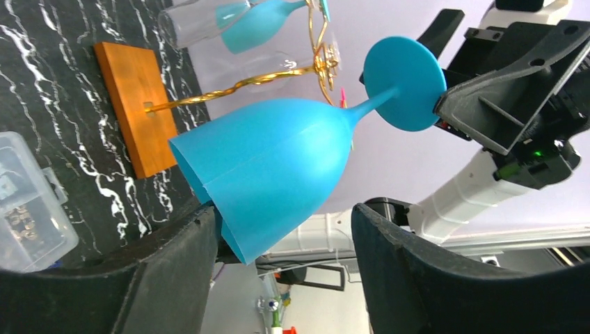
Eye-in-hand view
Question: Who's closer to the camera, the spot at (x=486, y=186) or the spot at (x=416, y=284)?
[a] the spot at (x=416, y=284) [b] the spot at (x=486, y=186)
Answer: [a] the spot at (x=416, y=284)

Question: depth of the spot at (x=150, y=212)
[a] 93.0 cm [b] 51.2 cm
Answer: [b] 51.2 cm

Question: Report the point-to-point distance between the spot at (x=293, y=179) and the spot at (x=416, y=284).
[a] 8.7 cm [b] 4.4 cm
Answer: [a] 8.7 cm

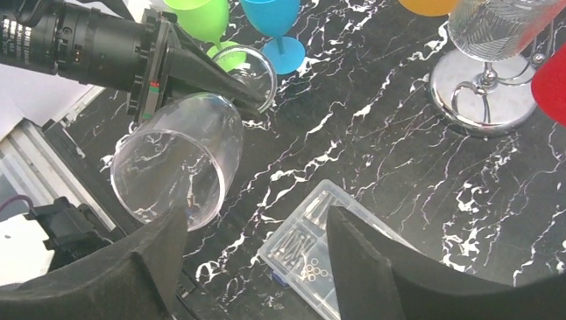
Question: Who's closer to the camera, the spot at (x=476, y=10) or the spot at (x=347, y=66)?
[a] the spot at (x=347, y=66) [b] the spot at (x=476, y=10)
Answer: [b] the spot at (x=476, y=10)

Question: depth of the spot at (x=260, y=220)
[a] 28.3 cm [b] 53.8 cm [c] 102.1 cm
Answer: [b] 53.8 cm

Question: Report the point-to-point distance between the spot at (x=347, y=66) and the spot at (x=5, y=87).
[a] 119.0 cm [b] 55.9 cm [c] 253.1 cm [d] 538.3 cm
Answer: [b] 55.9 cm

